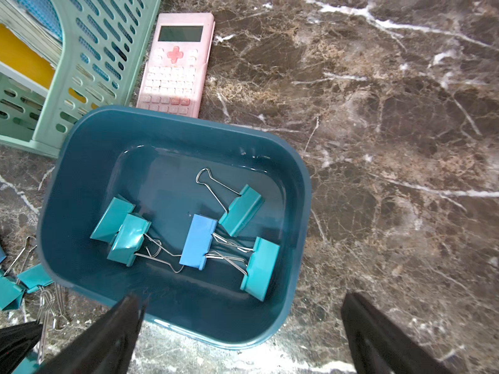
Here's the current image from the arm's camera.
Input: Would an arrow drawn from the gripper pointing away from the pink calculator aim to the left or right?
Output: Right
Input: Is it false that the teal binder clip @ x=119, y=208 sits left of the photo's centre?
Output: No
